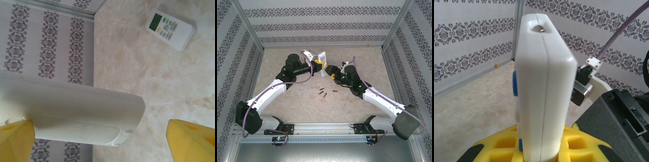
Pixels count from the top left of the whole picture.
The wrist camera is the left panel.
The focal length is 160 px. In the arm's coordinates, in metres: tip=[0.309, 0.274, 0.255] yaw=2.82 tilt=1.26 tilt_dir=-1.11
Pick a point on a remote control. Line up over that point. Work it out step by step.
Remote control: pixel (171, 30)
Where the gripper would land: (109, 127)
Error right in the image ≈ -0.122 m (as if seen from straight overhead; perspective puts the point's pixel right of the landing spot)
Error up in the image ≈ 0.176 m
Image right, in the arm's axes = (cos(yaw), sin(yaw)) = (cos(2.82), sin(2.82)) = (-0.949, 0.316)
Image up, in the arm's axes = (-sin(yaw), cos(yaw)) = (-0.316, -0.949)
Move = error right * image right + error up * image up = -0.122 * (-0.949, 0.316) + 0.176 * (-0.316, -0.949) = (0.060, -0.206) m
Target = tip + move = (0.309, 0.274) + (0.060, -0.206) = (0.369, 0.068) m
Length of the move = sqrt(0.060^2 + (-0.206)^2) = 0.215 m
Lined up already (within 0.02 m)? 0.215 >= 0.02, so no
